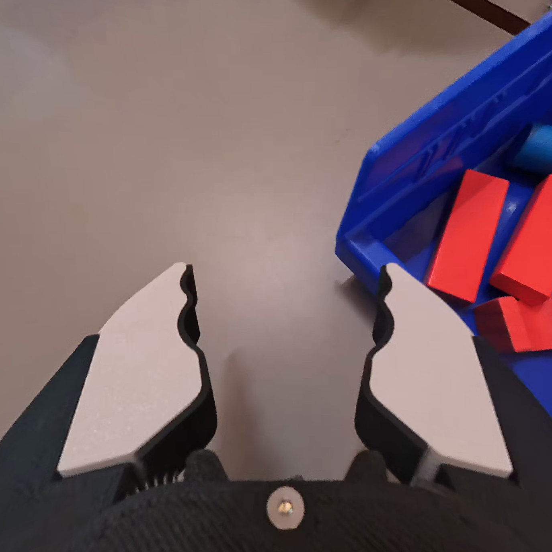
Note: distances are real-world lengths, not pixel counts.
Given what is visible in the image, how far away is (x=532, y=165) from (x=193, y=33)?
0.301 meters

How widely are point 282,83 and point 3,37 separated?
0.272 m

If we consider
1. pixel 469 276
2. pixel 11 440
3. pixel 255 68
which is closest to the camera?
pixel 11 440

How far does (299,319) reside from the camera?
8.46 inches

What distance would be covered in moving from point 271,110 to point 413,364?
25.0 cm

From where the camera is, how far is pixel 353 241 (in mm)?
174

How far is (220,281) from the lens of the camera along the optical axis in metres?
0.227

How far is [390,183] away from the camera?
16.2 centimetres

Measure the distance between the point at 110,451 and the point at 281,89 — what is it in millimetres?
288

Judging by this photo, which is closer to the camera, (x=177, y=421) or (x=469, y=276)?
(x=177, y=421)

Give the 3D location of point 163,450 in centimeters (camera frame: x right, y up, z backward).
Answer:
(-2.2, -3.5, -6.5)

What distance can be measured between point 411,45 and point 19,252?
0.357 meters

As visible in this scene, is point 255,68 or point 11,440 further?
point 255,68

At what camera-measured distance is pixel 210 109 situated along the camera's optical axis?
274mm

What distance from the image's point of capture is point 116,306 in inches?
8.97

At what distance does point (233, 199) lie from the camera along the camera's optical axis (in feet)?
0.809

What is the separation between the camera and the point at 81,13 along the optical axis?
0.321m

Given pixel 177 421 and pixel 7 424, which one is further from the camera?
pixel 7 424

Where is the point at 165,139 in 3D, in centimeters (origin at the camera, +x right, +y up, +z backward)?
(-8.9, 11.0, -26.9)

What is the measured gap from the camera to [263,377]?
20.5cm

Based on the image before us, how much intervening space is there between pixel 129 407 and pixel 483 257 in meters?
0.210

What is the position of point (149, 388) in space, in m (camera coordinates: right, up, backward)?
(-0.028, -0.026, -0.074)

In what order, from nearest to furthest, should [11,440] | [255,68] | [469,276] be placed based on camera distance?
[11,440] → [469,276] → [255,68]
